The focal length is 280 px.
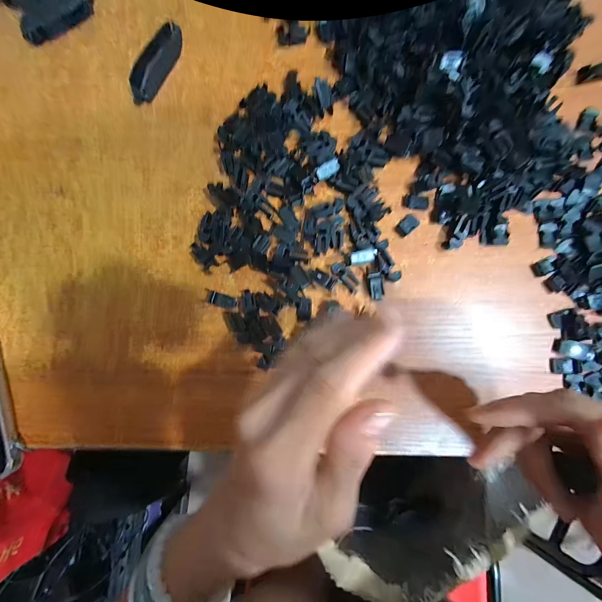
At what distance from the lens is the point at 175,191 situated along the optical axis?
0.249 metres

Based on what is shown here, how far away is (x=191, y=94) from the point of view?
259 millimetres

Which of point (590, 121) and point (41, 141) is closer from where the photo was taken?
point (590, 121)

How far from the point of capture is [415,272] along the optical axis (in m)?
0.233

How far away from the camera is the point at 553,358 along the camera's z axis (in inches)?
8.70

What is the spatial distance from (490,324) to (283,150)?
223 millimetres

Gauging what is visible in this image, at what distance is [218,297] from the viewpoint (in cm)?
23.2

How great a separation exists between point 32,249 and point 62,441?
171mm

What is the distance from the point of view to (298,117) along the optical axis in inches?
9.09

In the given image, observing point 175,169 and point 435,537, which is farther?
point 435,537

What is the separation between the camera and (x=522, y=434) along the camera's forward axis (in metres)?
0.141

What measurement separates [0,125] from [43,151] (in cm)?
5.0

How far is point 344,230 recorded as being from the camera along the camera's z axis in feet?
0.781

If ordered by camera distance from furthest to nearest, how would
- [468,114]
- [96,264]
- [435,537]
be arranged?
[435,537] > [96,264] > [468,114]

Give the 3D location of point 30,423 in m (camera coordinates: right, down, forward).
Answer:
(-0.228, 0.103, 0.237)

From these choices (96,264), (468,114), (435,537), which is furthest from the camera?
(435,537)

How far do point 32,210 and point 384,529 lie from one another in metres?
0.479

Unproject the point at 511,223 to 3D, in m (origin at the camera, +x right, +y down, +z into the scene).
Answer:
(0.172, -0.064, 0.229)

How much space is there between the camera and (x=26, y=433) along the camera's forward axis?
0.234 metres

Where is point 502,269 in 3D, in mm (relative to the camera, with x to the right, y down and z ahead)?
(165, -26, 230)

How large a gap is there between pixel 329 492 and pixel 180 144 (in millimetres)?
287

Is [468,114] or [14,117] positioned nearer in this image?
[468,114]

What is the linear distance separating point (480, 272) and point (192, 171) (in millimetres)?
262
